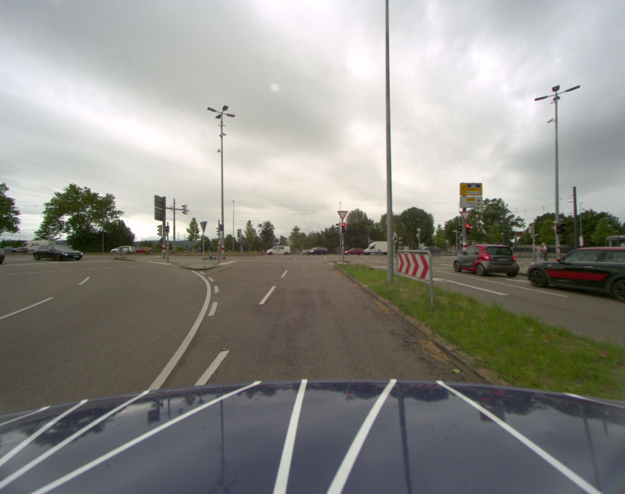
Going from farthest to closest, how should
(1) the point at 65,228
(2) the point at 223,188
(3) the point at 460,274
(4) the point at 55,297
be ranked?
1. (1) the point at 65,228
2. (2) the point at 223,188
3. (3) the point at 460,274
4. (4) the point at 55,297

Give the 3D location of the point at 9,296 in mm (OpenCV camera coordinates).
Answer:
(-10773, 1763, 8986)

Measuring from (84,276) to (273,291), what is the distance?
12337mm

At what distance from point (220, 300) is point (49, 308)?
15.4 ft

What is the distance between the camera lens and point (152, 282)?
1185 cm

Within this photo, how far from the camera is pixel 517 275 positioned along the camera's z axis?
1238 cm

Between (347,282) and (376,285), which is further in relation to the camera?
(347,282)

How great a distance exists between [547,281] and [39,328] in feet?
46.6

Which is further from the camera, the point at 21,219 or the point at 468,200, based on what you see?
the point at 21,219

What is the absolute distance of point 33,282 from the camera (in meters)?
12.2

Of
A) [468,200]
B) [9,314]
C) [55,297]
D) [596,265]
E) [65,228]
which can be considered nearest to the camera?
[9,314]

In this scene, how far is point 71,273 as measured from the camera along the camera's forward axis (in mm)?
15358

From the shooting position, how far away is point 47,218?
51050 mm

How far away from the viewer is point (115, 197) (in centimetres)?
5902

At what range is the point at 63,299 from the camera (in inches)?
336

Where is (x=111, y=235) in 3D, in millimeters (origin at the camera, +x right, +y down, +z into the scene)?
(-43009, -2526, 54876)

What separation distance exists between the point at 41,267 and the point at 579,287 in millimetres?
29544

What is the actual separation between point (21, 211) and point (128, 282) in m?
73.2

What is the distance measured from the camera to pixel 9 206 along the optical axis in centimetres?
5624

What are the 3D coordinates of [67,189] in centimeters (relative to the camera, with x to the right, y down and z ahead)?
(-5134, -1198, 5340)

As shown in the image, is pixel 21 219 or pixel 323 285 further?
pixel 21 219

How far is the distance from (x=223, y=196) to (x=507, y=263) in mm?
22159

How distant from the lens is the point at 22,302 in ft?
26.5
